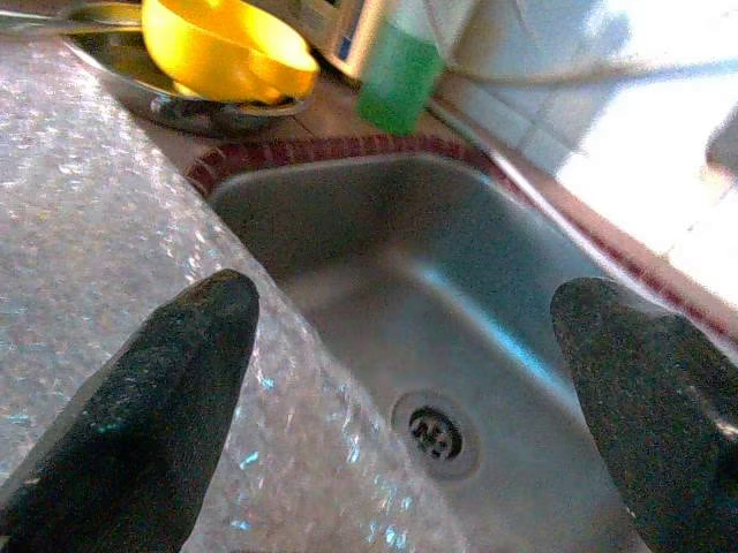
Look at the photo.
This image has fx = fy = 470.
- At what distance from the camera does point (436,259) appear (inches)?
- 20.0 inches
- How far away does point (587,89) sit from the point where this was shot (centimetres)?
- 46.4 centimetres
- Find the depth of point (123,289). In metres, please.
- 0.162 metres
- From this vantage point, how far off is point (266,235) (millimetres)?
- 361 millimetres
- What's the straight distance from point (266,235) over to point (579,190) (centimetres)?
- 33.6 centimetres
